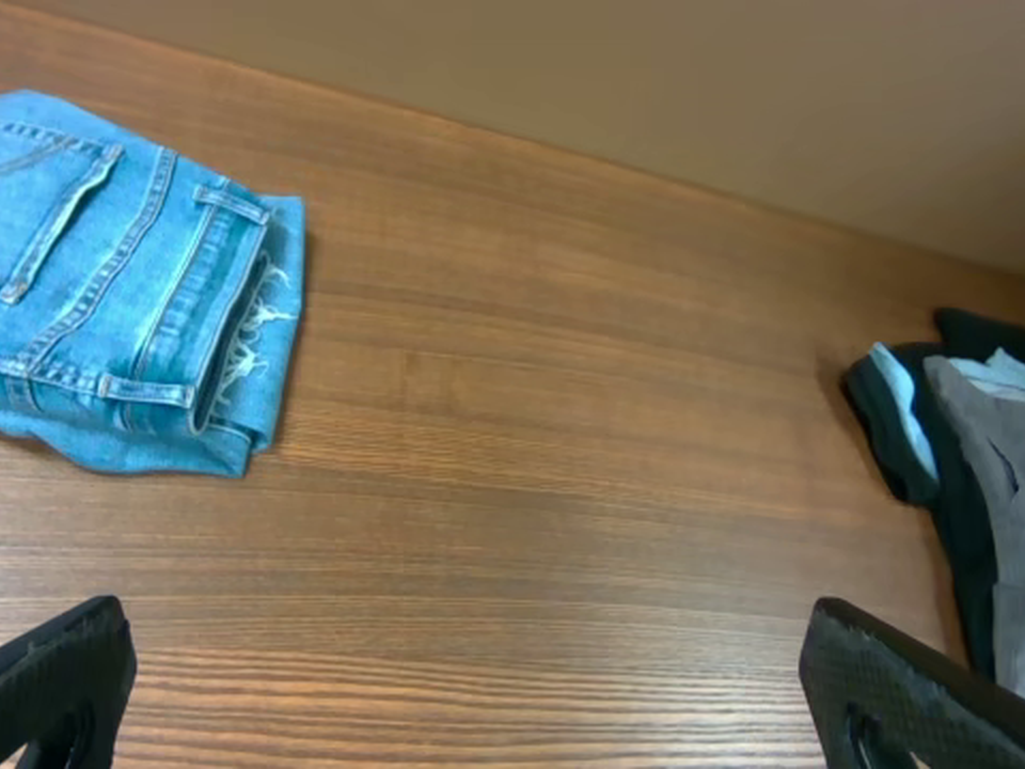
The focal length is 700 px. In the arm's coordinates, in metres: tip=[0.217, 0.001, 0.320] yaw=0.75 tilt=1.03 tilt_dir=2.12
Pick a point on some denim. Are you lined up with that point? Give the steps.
Denim: at (60, 302)
Spot straight below the gripper: (269, 752)
Error right in the picture ≈ -0.157 m
Error up in the picture ≈ 0.224 m
Picture right, in the arm's axes = (cos(yaw), sin(yaw)) = (cos(0.75), sin(0.75)) = (0.732, 0.682)
Picture up, in the arm's axes = (-sin(yaw), cos(yaw)) = (-0.682, 0.732)
Move = error right * picture right + error up * picture up = -0.157 * (0.732, 0.682) + 0.224 * (-0.682, 0.732) = (-0.268, 0.057) m
Goal = tip + move = (0.217, 0.001) + (-0.268, 0.057) = (-0.051, 0.058) m
Distance to move = sqrt((-0.268)^2 + 0.057^2) = 0.274 m
Lined up (within 0.02 m)? 0.274 >= 0.02, so no
